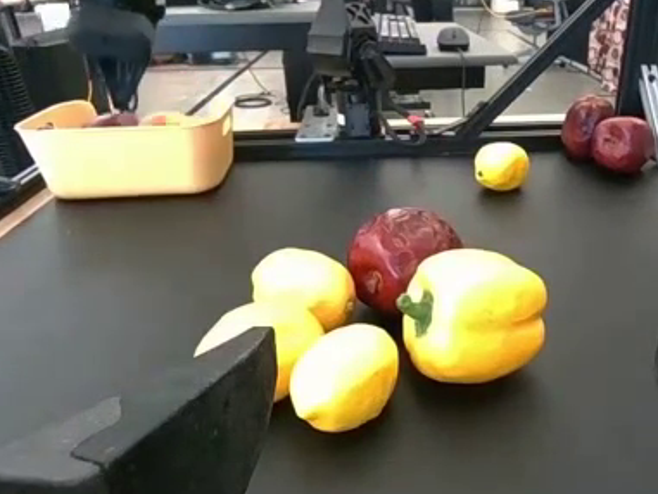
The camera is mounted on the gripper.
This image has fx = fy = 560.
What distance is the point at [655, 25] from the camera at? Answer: 64.0 centimetres
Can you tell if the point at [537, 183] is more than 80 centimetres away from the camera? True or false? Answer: false
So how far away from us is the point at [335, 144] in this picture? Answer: 72.5 centimetres
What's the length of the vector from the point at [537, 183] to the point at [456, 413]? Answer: 38.2 centimetres
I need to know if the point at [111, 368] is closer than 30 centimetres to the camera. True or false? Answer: false
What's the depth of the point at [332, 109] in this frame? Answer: 74.4 centimetres
